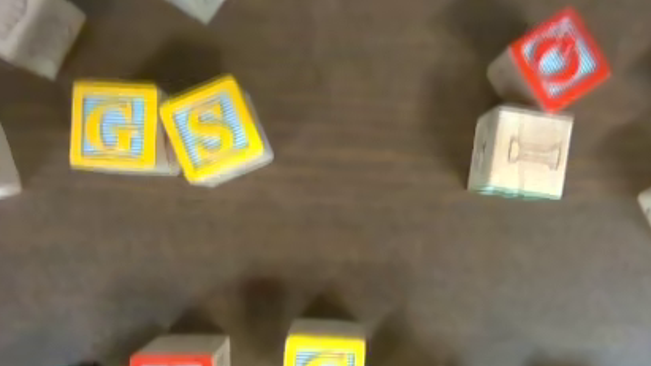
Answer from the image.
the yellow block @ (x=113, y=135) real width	3.1 centimetres
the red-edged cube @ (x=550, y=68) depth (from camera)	19.5 centimetres
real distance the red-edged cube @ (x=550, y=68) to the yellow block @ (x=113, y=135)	16.4 centimetres
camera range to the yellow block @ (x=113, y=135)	18.7 centimetres
